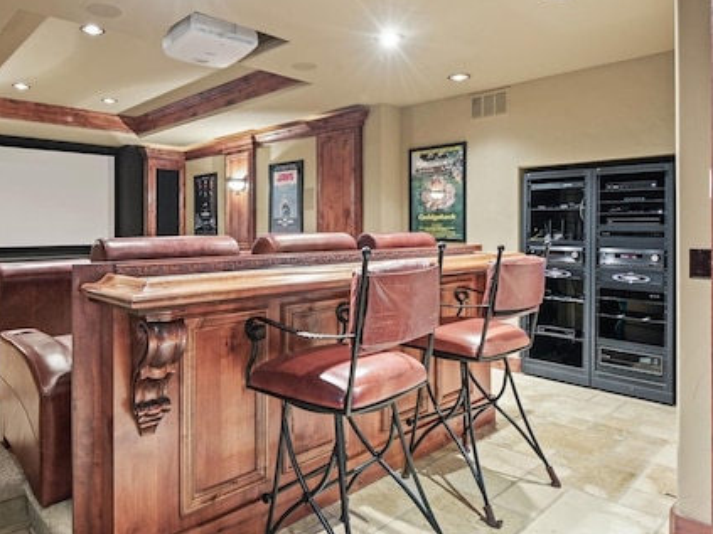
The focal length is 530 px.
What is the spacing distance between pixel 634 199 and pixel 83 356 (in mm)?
3956

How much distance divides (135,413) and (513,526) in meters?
1.62

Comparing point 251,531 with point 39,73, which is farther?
point 39,73

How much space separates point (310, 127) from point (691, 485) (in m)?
4.87

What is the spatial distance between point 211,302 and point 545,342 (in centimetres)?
378

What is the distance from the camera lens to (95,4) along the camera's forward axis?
9.14 feet

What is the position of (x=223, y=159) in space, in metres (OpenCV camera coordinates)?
(-1.95, -1.57, 7.47)

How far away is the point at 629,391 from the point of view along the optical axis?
4197 millimetres

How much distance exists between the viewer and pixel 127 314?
169cm

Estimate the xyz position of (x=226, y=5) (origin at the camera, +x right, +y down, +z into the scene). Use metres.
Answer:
(-0.74, -1.48, 2.87)

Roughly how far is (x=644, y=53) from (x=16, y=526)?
15.6 ft

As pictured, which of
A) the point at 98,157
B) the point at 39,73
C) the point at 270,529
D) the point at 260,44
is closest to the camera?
the point at 270,529

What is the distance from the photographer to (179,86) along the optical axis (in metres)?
5.36

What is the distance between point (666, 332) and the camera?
4041 mm

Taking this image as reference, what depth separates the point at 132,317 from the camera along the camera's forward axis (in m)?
1.70

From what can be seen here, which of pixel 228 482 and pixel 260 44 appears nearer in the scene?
pixel 228 482

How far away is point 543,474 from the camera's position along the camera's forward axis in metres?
2.81

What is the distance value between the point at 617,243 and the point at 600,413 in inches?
50.9

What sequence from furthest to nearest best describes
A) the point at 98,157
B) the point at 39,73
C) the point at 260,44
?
the point at 98,157 > the point at 39,73 > the point at 260,44

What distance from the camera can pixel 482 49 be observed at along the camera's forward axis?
3806 millimetres

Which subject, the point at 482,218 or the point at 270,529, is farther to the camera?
the point at 482,218

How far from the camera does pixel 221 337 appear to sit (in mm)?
1947

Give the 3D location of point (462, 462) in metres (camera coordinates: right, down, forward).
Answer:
(0.55, 1.03, 2.90)
